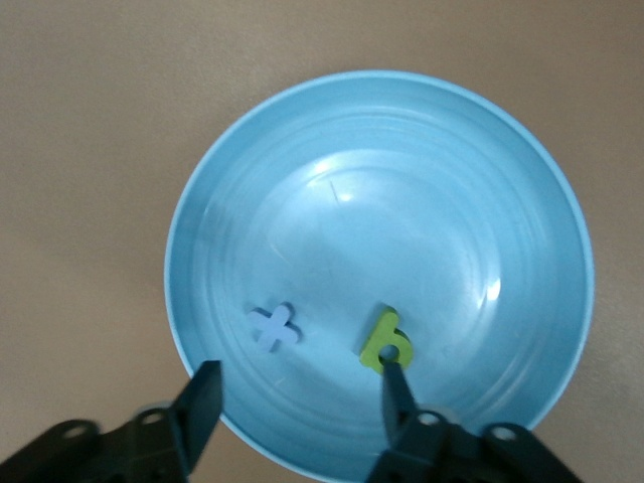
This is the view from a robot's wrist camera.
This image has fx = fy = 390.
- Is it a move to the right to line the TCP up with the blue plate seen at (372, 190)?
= Yep.
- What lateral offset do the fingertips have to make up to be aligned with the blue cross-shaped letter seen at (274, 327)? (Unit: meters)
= left by 0.017
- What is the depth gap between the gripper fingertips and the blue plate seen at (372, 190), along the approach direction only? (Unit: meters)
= 0.041
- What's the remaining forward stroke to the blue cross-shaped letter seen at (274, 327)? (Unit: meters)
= 0.047
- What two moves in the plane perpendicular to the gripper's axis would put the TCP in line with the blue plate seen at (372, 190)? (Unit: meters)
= right by 0.034, up by 0.087
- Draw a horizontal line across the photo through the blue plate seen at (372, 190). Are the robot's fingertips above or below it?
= Below.
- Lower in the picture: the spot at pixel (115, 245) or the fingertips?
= The fingertips.
